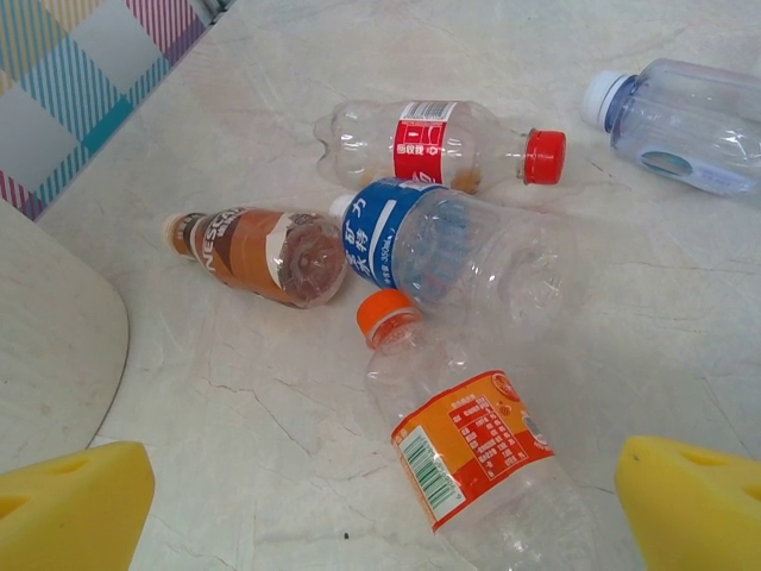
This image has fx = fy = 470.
### In the camera's view, shifting the gripper which way, right or left, would widen the sideways gap to the white cap located at (x=603, y=88)?
[1] right
[2] left
[2]

### When the orange-label bottle located at (x=466, y=440) is pulled away from the white cap located at (x=603, y=88), which side of the orange-label bottle located at (x=466, y=440) goes first, right or left?
[1] left
[2] right
[1]

### Would the claim 'the orange-label bottle located at (x=466, y=440) sits to the left of the brown-label bottle located at (x=283, y=256) from the camera's view' be a mistake?
[1] no
[2] yes
[2]

### Relative to the gripper in the camera image, which side does the brown-label bottle located at (x=283, y=256) occupy, left or right?
[1] left
[2] right
[1]

### Does reaching the orange-label bottle located at (x=466, y=440) with the camera take a longer move than reaching the white cap located at (x=603, y=88)?
[1] yes
[2] no
[2]

